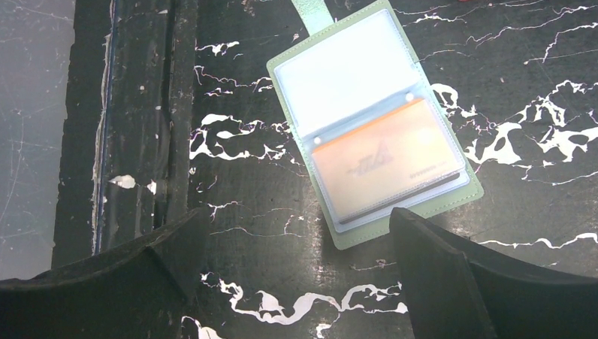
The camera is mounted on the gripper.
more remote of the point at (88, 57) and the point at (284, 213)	the point at (88, 57)
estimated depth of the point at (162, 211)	11.6 inches
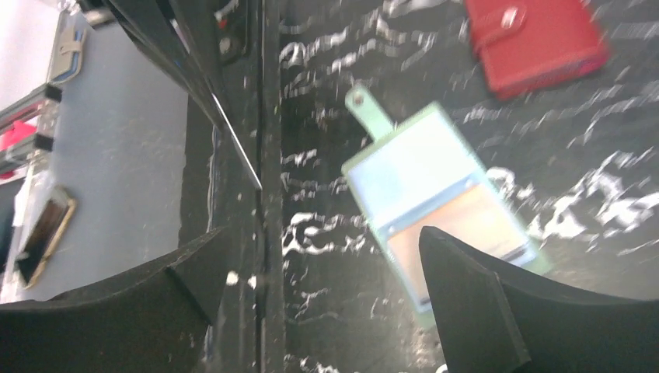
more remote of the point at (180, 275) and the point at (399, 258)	the point at (399, 258)
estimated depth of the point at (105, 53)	24.8 inches
